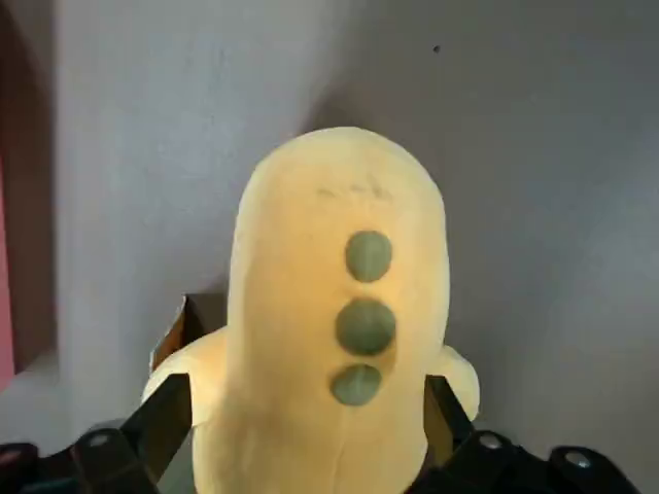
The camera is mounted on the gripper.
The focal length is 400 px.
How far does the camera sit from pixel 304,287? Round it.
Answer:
Seen from the camera, pixel 304,287 lies at a depth of 6 inches.
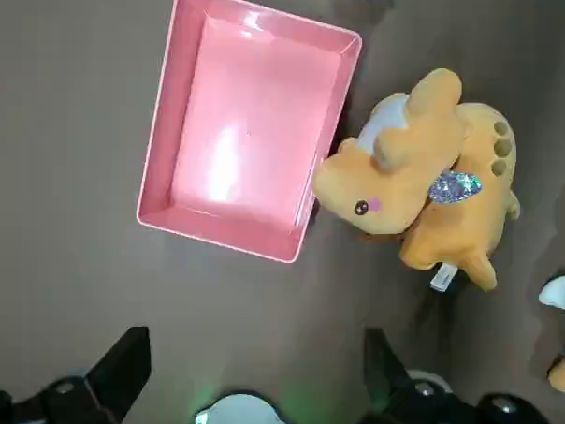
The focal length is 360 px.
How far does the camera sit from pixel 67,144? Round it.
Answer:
Seen from the camera, pixel 67,144 lies at a depth of 23 inches.
